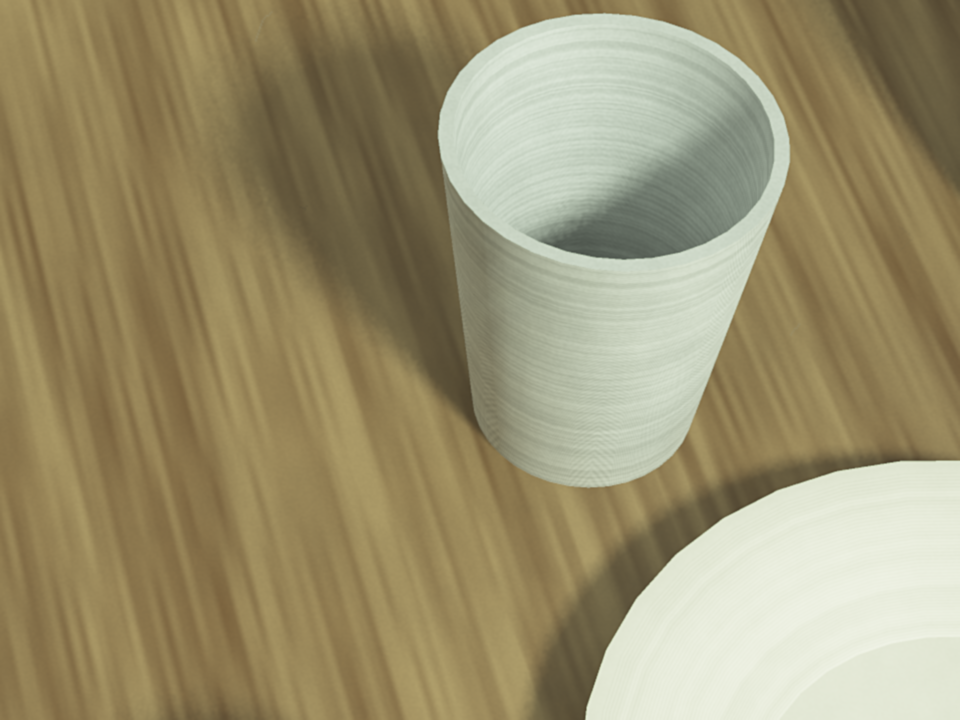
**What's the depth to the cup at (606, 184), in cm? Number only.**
63.4

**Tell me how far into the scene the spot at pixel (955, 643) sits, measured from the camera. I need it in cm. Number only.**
60.8

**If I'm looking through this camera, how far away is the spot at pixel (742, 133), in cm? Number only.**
60.2

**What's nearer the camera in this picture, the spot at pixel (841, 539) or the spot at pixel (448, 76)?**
spot at pixel (841, 539)

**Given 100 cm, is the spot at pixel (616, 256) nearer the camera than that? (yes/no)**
yes

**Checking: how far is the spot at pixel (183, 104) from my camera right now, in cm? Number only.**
70.2

